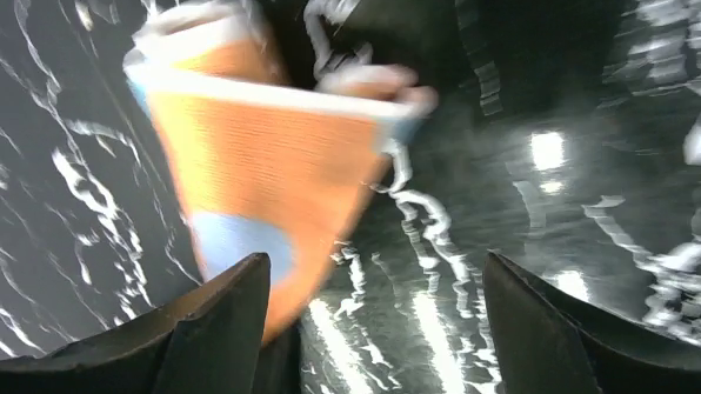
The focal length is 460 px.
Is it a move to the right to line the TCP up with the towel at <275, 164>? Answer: No.
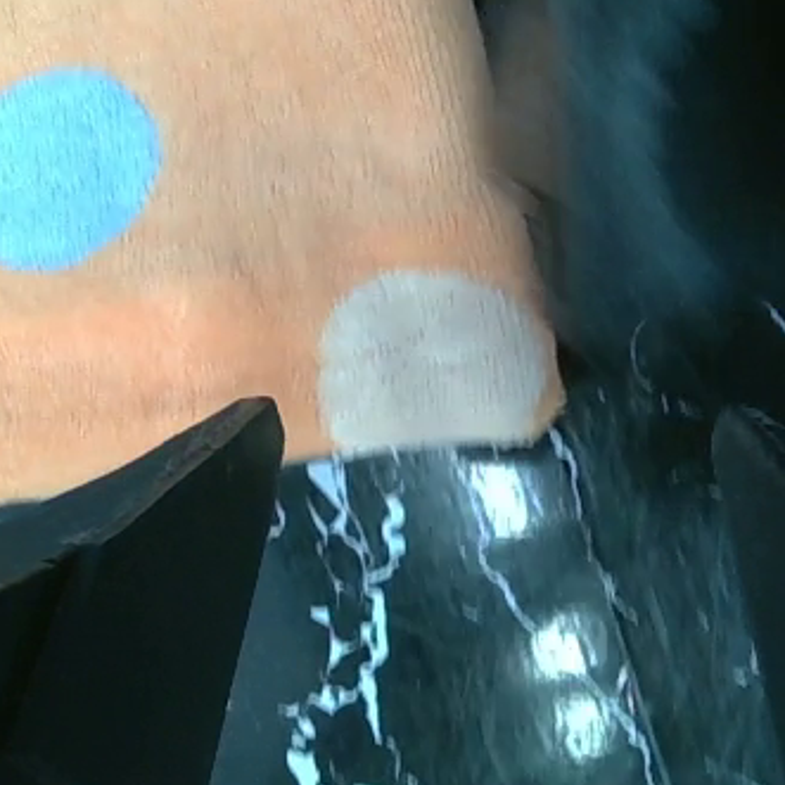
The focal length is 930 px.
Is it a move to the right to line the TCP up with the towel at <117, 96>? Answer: No.
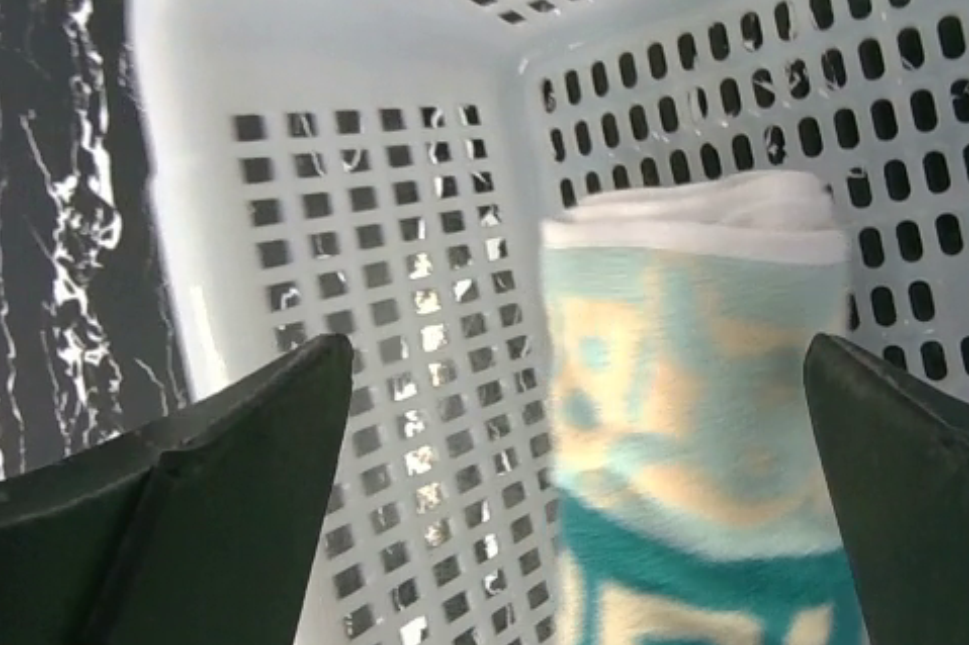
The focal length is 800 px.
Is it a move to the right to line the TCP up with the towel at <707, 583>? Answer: Yes.
